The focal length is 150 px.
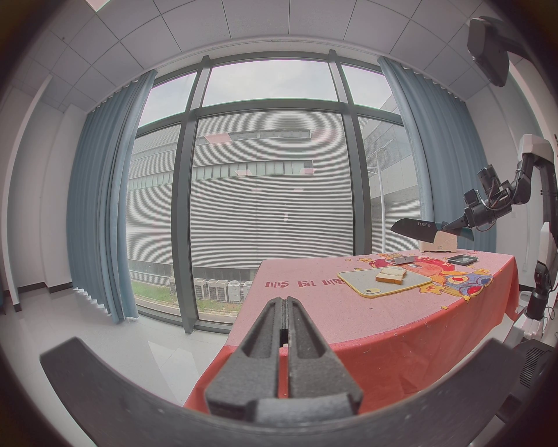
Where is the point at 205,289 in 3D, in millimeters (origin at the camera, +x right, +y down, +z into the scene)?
(-645, 587, 1196)

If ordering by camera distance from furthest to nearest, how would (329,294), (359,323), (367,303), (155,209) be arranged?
(155,209) → (329,294) → (367,303) → (359,323)

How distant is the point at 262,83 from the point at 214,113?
1.901ft

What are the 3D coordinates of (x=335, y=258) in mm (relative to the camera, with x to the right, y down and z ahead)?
(283, 178, 706)

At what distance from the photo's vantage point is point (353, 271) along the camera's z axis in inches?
19.37

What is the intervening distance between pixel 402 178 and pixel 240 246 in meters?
1.587

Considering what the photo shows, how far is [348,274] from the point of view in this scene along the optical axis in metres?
0.458

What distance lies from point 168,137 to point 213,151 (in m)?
0.558

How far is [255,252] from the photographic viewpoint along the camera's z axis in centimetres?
119.7

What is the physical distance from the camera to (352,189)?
3.888 feet

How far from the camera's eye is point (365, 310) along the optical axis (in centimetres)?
24.8

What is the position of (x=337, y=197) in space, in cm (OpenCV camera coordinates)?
(48.9, -20.9, 119.1)

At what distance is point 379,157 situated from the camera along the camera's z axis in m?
1.159

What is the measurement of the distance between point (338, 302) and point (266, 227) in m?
0.937

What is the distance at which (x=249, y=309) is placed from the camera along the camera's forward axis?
28.5cm

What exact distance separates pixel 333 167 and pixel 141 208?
1.844m

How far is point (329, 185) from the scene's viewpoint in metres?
1.192

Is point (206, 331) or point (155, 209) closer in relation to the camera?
point (206, 331)

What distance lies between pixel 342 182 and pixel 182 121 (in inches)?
59.23

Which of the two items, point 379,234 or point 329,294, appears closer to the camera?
point 329,294

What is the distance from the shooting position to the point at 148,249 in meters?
1.171

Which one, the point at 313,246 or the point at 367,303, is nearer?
the point at 367,303

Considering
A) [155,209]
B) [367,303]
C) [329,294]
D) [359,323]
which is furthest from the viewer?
[155,209]
